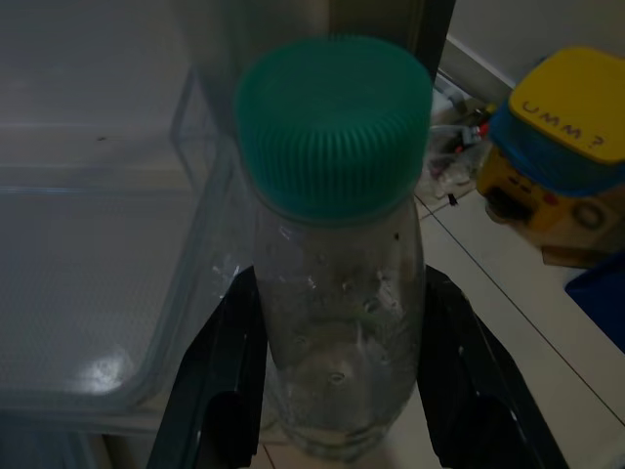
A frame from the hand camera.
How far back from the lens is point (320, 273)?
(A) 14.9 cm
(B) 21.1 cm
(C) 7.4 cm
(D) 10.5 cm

C

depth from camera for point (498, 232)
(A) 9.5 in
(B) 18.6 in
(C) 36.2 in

C

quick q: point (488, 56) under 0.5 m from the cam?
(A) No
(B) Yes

A

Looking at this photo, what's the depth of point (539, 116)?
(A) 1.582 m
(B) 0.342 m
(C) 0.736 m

C

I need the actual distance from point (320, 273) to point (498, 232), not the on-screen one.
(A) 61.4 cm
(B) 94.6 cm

B

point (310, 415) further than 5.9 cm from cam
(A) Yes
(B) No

A

